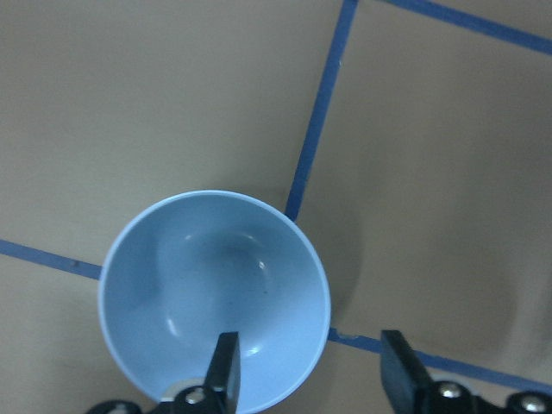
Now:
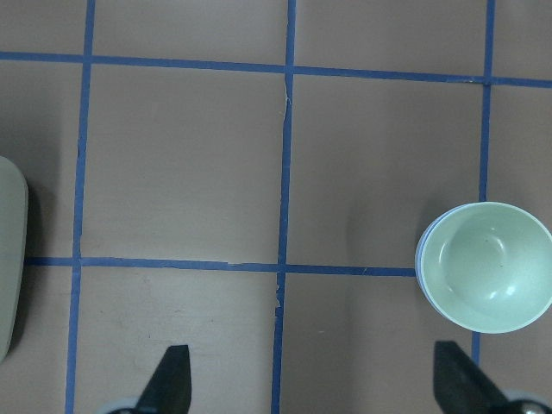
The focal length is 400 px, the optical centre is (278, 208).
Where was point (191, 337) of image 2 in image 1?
out of view
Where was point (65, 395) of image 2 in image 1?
out of view
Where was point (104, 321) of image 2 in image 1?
out of view
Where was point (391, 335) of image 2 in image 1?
hidden
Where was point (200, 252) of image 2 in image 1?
out of view
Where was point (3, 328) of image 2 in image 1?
out of view
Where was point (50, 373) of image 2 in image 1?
out of view
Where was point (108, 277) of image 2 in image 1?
out of view
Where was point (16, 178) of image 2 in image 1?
out of view
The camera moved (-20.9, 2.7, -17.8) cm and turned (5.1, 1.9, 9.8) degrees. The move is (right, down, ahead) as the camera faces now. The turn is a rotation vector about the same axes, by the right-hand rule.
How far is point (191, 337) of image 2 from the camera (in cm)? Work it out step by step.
In image 1: out of view, so can't triangulate
Depth by eye ≈ 47.8 cm
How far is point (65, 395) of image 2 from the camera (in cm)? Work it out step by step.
In image 1: out of view, so can't triangulate
Depth by eye ≈ 47.1 cm
